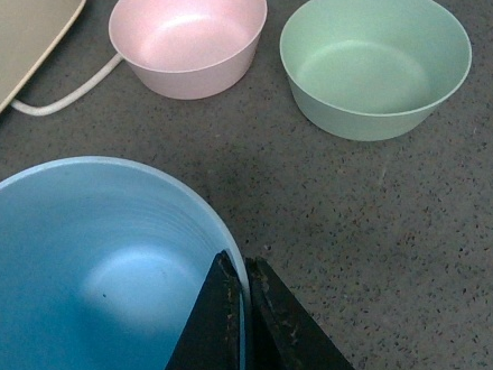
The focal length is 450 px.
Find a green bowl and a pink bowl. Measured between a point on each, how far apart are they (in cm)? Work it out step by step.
Green bowl: at (377, 59), depth ≈ 33.1 cm
Pink bowl: at (188, 28), depth ≈ 37.6 cm
Difference in the image plane ≈ 14.5 cm
Depth difference = 37.6 - 33.1 = 4.5 cm
Total distance = √(difference in the image plane² + depth difference²) = √(14.5² + 4.5²) = 15.2 cm
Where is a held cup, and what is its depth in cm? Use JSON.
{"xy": [53, 307], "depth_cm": 14.3}
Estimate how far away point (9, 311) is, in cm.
12.8
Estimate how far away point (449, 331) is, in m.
0.234
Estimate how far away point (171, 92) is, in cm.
32.7
